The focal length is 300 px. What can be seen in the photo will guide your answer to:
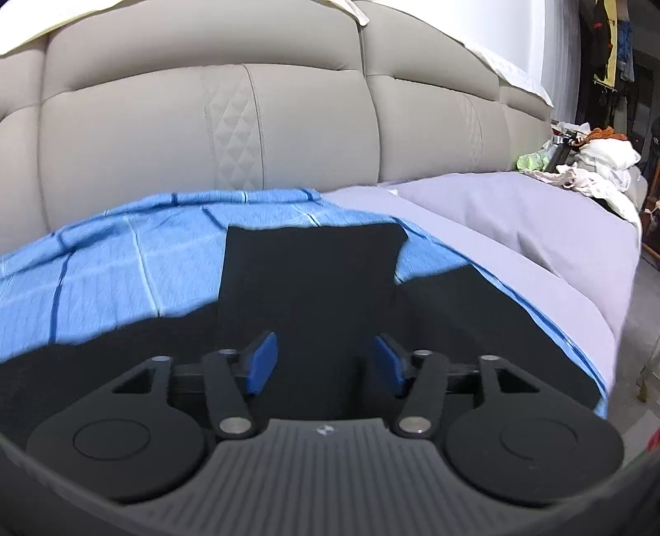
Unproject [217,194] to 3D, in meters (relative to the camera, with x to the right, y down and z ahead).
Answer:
(-0.158, -0.097, 0.421)

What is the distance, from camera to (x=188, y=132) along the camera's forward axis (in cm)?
40.3

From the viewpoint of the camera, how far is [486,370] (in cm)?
7.6

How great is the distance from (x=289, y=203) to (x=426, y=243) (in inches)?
8.13

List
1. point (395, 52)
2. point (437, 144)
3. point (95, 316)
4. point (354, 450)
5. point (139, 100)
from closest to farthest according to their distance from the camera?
point (354, 450) < point (95, 316) < point (139, 100) < point (395, 52) < point (437, 144)

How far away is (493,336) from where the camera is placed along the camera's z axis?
0.769ft

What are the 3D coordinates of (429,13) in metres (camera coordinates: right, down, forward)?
(0.339, -0.804, 0.710)

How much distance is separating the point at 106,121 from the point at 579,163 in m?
1.57

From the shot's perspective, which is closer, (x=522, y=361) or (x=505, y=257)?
(x=522, y=361)

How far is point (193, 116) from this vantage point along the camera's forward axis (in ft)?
1.32

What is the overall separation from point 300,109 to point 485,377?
1.729 ft

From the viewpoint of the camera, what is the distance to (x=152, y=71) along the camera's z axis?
370 mm

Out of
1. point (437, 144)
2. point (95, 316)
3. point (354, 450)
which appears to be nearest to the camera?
point (354, 450)

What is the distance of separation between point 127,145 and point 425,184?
60.3 centimetres

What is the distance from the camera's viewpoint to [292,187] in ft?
1.69

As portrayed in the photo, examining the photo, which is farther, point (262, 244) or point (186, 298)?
point (262, 244)

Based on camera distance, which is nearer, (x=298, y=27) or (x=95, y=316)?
(x=95, y=316)

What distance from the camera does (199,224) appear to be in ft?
1.20

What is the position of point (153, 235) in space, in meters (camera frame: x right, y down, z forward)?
(-0.212, -0.031, 0.335)

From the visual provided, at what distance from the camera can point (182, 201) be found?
397mm

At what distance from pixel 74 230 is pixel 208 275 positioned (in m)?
0.26

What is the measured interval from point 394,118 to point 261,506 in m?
0.71

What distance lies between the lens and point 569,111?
6.028 feet
